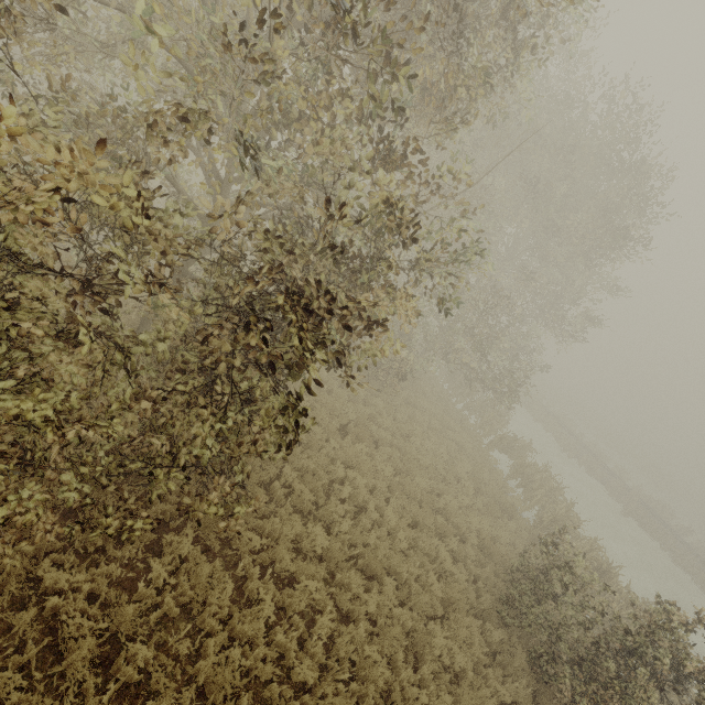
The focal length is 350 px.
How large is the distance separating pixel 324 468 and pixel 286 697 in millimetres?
4897

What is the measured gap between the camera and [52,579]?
15.1ft

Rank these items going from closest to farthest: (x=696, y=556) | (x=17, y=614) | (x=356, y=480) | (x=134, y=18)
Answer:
(x=134, y=18), (x=17, y=614), (x=356, y=480), (x=696, y=556)

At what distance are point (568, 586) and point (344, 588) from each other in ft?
18.0

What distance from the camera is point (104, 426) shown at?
10.5 ft

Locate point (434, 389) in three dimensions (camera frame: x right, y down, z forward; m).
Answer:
(4.70, 2.11, 20.17)

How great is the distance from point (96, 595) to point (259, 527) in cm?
291

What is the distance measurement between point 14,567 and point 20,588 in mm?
634

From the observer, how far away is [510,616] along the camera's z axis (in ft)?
31.3

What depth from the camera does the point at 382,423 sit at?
1370cm

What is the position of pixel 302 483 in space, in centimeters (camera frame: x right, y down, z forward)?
(-127, 331, 895)

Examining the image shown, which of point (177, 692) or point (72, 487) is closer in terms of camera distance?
point (72, 487)

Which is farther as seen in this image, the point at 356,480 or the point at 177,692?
the point at 356,480

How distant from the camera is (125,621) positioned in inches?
195

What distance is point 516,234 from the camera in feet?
61.4

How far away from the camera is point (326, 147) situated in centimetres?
401

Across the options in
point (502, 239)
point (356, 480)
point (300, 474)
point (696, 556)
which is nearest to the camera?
point (300, 474)

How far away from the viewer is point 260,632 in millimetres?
5836

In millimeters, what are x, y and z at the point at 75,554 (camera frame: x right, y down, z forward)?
(-4178, 3049, 5316)

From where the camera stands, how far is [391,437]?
13.1 m

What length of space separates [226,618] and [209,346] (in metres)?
4.80

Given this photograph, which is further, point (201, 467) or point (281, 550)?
point (281, 550)
